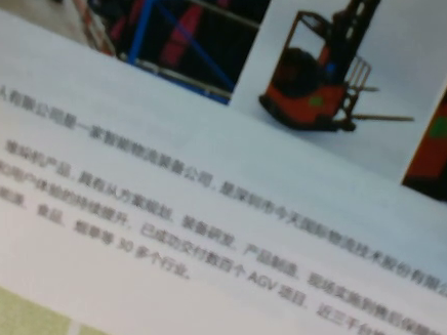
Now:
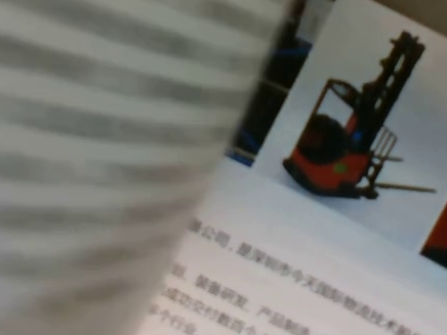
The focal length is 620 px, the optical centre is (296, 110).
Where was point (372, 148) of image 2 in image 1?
[347, 79]
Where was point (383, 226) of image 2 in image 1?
[363, 158]
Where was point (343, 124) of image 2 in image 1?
[316, 56]
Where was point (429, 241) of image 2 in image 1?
[409, 170]
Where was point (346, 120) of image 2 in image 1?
[318, 52]
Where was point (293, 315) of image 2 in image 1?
[280, 251]
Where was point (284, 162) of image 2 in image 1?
[260, 98]
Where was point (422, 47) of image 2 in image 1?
out of view
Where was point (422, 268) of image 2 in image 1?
[405, 198]
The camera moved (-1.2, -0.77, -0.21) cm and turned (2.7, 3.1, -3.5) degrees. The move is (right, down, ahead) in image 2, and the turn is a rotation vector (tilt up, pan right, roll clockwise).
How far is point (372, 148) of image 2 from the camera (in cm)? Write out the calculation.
Same point in image 1: (347, 79)
Lens distortion: small
Corrected for the turn = (347, 79) rotated by (-2.7, -3.1, 3.5) degrees = (314, 110)
Parallax in x = 314 - 372 = -58 px
Pixels from centre = 314 - 296 = 18 px
Depth = (focal length * move right - pixels from centre * move ahead) / parallax = (620 * (-1.2) - 18 * (-0.21)) / (-58) = (-744 - (-3.78)) / (-58) = -740.22 / (-58) = 12.8 cm
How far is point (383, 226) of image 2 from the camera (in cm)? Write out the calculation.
Same point in image 1: (363, 158)
Lens distortion: small
Corrected for the turn = (363, 158) rotated by (-2.7, -3.1, 3.5) degrees = (326, 190)
Parallax in x = 326 - 383 = -57 px
Pixels from centre = 326 - 296 = 30 px
Depth = (focal length * move right - pixels from centre * move ahead) / parallax = (620 * (-1.2) - 30 * (-0.21)) / (-57) = (-744 - (-6.3)) / (-57) = -737.7 / (-57) = 12.9 cm
